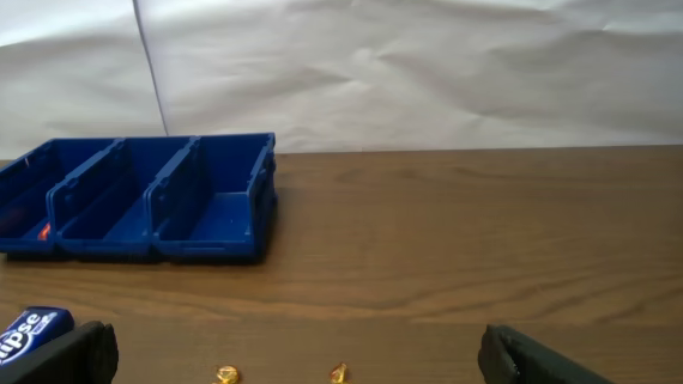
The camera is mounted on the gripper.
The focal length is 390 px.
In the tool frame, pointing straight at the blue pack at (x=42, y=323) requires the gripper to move down.
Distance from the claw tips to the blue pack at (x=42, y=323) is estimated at 28.9 centimeters.
